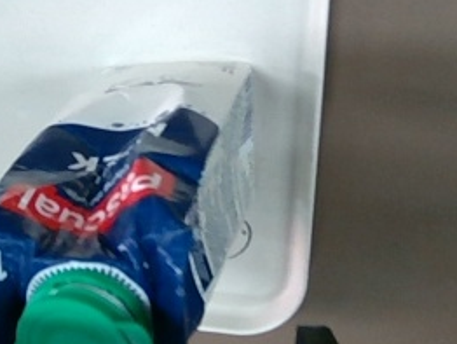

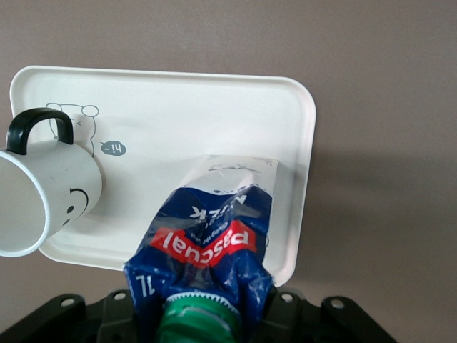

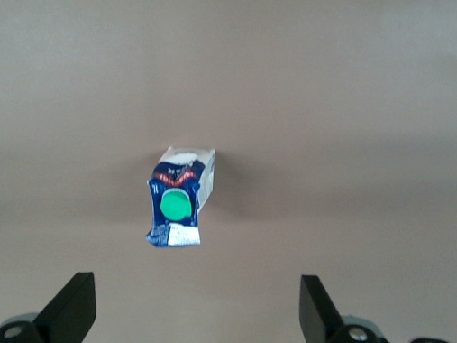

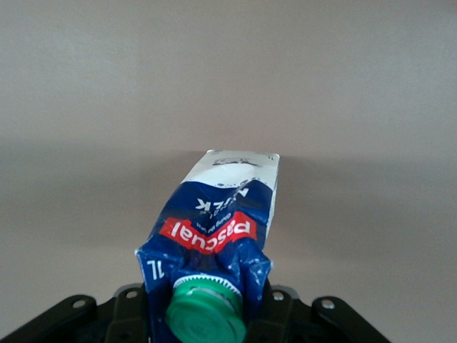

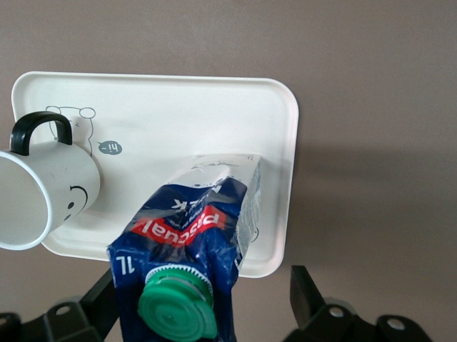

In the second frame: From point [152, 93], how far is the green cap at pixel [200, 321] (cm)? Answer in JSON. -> {"answer_cm": 23.0}
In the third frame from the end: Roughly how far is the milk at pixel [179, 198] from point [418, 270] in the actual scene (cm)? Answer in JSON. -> {"answer_cm": 46.8}
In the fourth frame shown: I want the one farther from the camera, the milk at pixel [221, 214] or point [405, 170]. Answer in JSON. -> {"answer": "point [405, 170]"}
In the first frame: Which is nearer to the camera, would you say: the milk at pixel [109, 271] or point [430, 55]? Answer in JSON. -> {"answer": "milk at pixel [109, 271]"}
